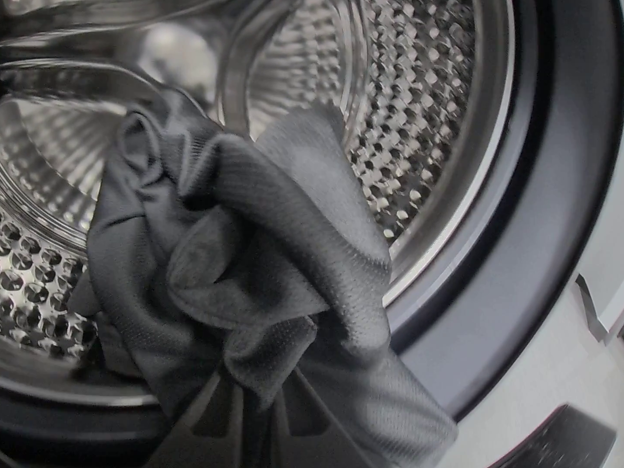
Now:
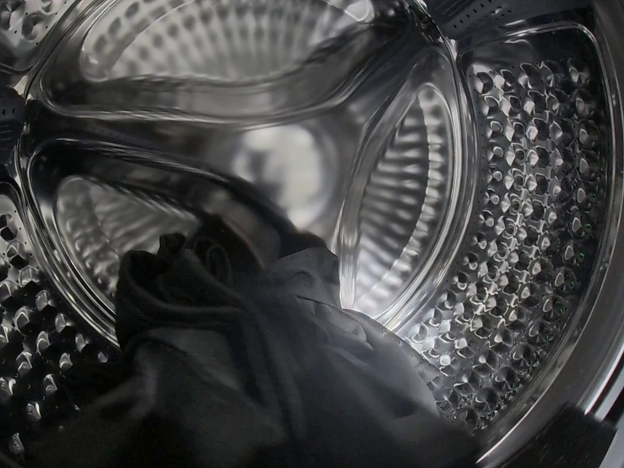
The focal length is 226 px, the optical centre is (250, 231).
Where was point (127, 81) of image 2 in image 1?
[44, 10]
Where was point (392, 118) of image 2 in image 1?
[277, 13]
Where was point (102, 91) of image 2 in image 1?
[23, 22]
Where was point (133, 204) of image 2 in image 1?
[56, 111]
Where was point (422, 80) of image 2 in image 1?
out of view
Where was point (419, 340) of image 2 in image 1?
hidden
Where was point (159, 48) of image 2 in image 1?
out of view
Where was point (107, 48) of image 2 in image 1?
out of view
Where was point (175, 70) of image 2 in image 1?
out of view
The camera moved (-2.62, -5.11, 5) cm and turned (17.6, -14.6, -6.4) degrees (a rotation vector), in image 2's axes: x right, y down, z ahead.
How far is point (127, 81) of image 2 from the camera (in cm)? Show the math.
Same point in image 1: (44, 10)
Lens distortion: too large to triangulate
Depth ~ 14.4 cm
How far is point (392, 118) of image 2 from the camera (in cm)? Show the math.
Same point in image 1: (277, 13)
Lens distortion: too large to triangulate
Depth ~ 16.9 cm
